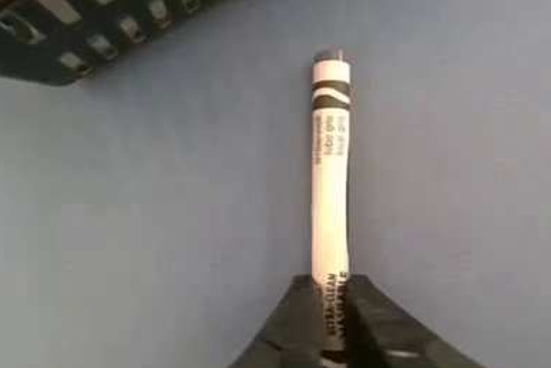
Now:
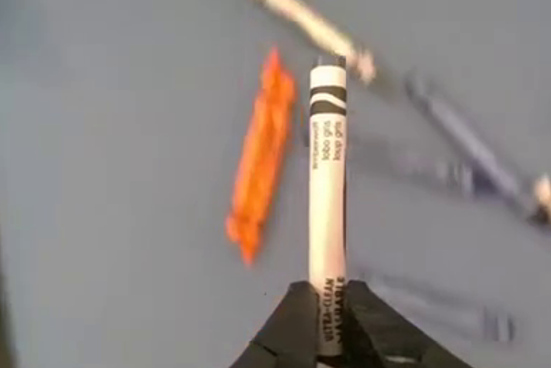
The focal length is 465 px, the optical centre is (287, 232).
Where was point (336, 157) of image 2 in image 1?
moved
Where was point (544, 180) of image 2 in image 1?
out of view
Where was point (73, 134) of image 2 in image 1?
out of view
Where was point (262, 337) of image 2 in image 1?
on the gripper
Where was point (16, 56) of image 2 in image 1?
out of view
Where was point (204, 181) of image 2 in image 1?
out of view
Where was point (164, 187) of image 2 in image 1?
out of view
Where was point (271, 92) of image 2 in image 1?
out of view
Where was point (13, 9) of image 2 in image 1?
out of view
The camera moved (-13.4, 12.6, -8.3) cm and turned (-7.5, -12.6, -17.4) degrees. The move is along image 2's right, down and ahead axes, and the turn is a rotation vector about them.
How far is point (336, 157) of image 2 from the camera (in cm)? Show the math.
Match in image 1: it moved, so can't triangulate
Depth ~ 10.0 cm
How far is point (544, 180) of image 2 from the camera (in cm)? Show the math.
Match in image 1: out of view, so can't triangulate
Depth ~ 20.4 cm
